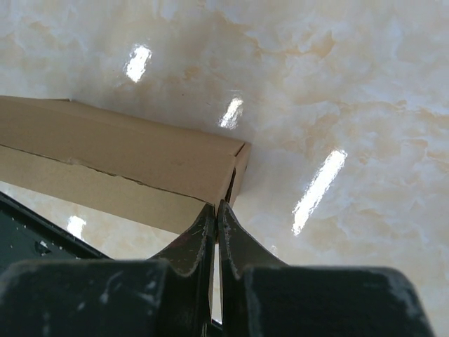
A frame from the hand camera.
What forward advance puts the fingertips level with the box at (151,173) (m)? 0.016 m.
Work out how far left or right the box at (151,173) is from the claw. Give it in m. 0.036 m to the left.
